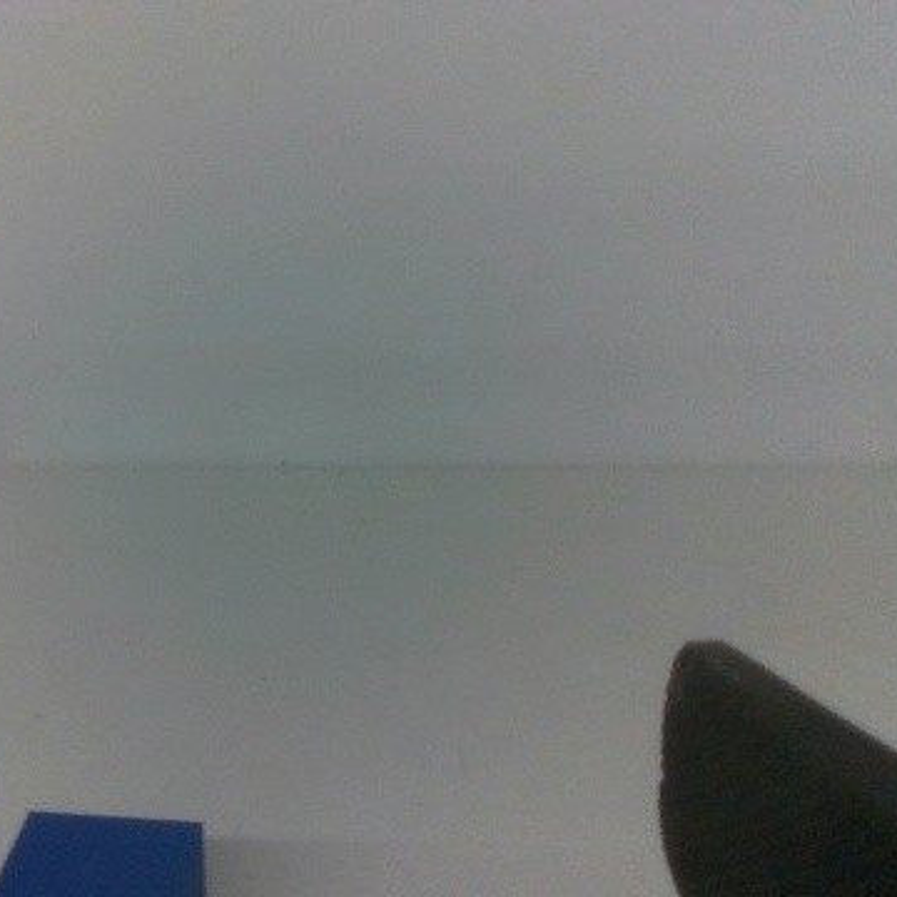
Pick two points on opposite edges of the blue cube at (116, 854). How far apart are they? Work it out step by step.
Actual size ≈ 5.2 cm
Endpoints: (11, 854), (203, 854)
Apparent size = 203 - 11 = 192 px
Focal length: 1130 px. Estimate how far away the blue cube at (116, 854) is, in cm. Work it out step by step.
Depth = focal length × actual size / apparent size = 1130 × 5.2 / 192 = 30.6 cm
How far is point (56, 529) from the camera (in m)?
0.602
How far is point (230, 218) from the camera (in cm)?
60.2
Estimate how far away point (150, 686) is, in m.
0.467
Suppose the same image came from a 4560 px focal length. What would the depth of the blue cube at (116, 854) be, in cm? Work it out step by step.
Depth = focal length × actual size / apparent size = 4560 × 5.2 / 192 = 123.5 cm
